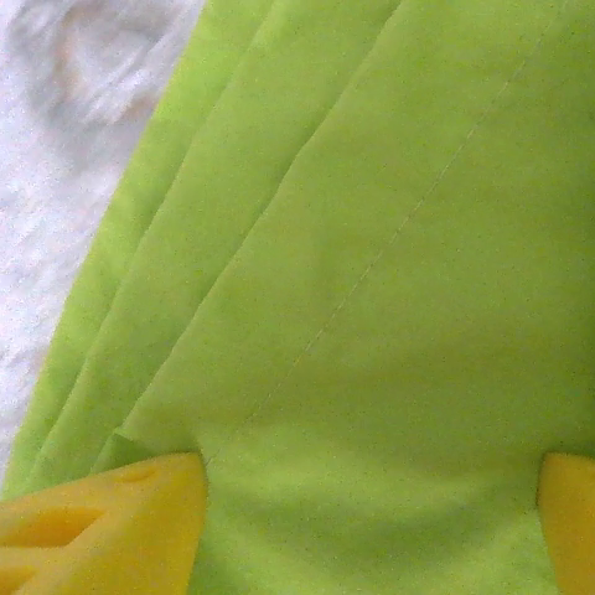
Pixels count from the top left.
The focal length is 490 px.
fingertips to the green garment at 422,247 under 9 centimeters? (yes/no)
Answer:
yes
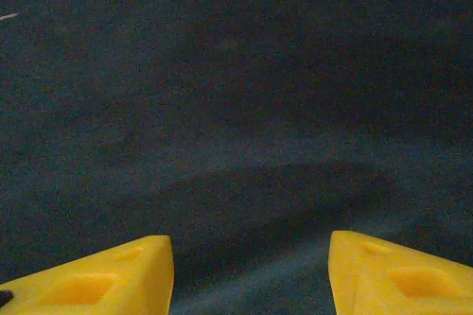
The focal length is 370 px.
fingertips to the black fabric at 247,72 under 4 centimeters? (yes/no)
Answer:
no
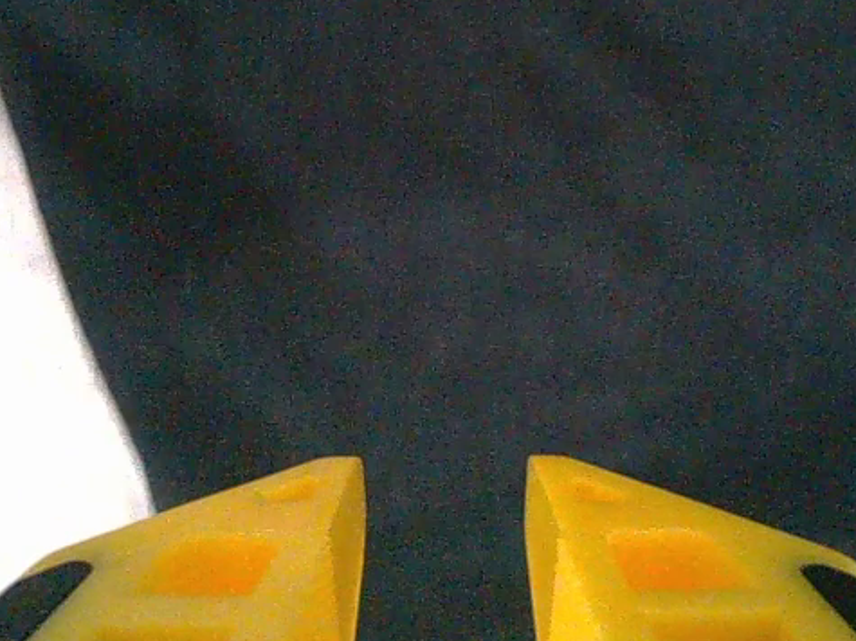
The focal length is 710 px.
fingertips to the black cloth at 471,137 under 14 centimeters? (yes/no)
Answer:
yes
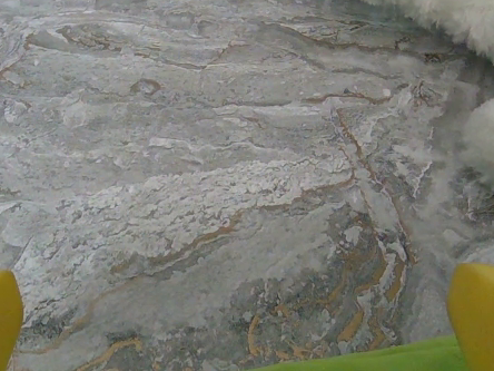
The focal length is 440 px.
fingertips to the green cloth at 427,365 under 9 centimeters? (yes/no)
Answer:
yes
